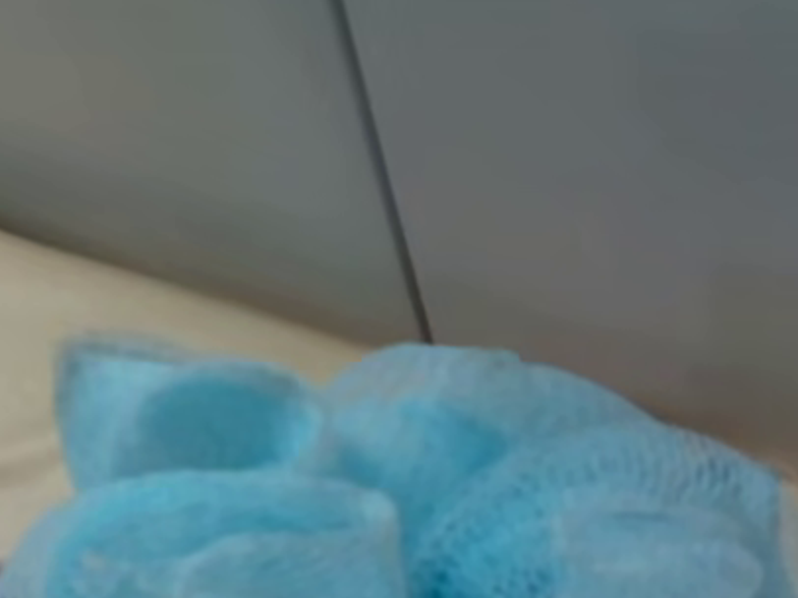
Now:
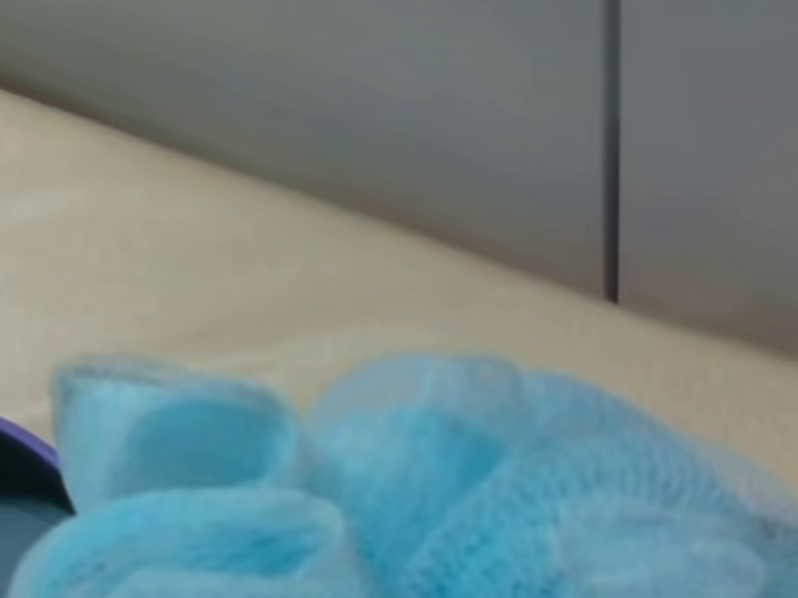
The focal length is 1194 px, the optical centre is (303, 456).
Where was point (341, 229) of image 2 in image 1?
[195, 310]
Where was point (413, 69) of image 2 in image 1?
[237, 180]
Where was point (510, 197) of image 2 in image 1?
[333, 277]
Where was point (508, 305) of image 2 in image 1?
[332, 370]
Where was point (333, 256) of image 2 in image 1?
[188, 335]
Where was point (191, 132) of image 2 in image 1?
[73, 228]
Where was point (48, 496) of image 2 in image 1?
out of view
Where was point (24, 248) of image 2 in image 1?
out of view
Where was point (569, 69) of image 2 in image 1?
[352, 180]
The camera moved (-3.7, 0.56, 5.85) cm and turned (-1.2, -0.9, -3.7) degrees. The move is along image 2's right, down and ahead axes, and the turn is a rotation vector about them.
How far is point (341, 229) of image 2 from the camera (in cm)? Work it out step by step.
In image 1: (195, 310)
Lens distortion: small
With the camera's turn undone = (195, 310) rotated by (1.2, 0.9, 3.7) degrees = (224, 279)
Parallax in x = 224 - 341 = -117 px
Pixels from centre = 224 - 303 = -79 px
Depth = (focal length * move right - pixels from centre * move ahead) / parallax = (1194 * (-3.7) - (-79) * 5.85) / (-117) = (-4417.8 - (-462.15)) / (-117) = -3955.65 / (-117) = 33.8 cm
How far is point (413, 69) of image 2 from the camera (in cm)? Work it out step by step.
In image 1: (237, 180)
Lens distortion: small
With the camera's turn undone = (237, 180) rotated by (1.2, 0.9, 3.7) degrees = (274, 151)
Parallax in x = 274 - 413 = -139 px
Pixels from centre = 274 - 303 = -29 px
Depth = (focal length * move right - pixels from centre * move ahead) / parallax = (1194 * (-3.7) - (-29) * 5.85) / (-139) = (-4417.8 - (-169.65)) / (-139) = -4248.15 / (-139) = 30.6 cm
